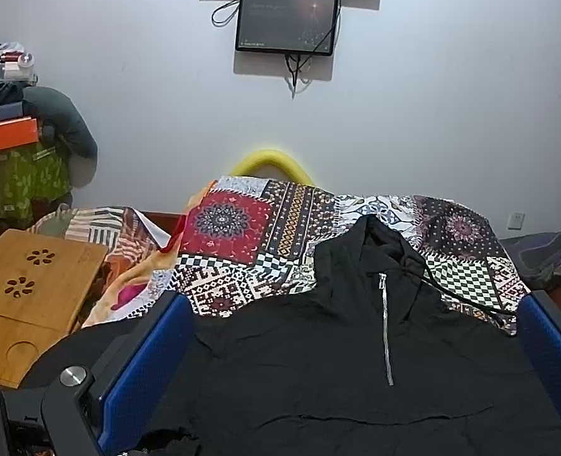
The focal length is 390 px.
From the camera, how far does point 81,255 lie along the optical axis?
2.898ft

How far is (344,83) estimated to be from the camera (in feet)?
4.955

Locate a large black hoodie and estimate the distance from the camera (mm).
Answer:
[353, 421], 388 mm

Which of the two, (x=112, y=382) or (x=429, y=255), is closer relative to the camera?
(x=112, y=382)

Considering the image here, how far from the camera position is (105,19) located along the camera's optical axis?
4.712 ft

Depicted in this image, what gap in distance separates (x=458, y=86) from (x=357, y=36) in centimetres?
50.2

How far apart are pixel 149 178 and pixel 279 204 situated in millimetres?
1039

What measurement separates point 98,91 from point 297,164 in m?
0.993

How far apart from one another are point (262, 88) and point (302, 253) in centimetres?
98.9

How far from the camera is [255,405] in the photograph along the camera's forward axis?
0.391 m

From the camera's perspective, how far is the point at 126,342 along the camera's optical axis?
92 mm

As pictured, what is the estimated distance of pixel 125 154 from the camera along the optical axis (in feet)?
5.529

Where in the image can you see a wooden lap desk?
[14,301]

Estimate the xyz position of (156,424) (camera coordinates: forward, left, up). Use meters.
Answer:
(0.352, 0.136, -0.205)

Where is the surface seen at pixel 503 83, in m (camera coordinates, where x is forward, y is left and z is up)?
(1.443, -0.992, 0.648)

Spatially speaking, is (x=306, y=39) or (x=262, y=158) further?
(x=262, y=158)

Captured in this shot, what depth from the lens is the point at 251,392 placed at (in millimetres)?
410

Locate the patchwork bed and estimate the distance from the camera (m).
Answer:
[259, 238], 0.797 m

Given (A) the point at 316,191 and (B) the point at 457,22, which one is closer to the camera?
(A) the point at 316,191

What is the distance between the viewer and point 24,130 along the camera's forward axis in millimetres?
1238
